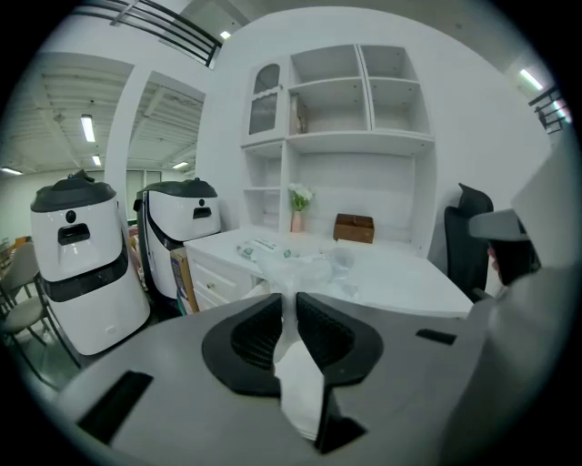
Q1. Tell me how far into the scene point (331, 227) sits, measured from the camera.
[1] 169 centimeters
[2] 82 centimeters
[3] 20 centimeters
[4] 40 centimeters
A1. [2]

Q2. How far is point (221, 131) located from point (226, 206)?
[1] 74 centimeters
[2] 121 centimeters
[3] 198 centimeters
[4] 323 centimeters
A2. [1]

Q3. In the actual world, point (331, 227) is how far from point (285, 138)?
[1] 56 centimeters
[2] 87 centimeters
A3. [1]

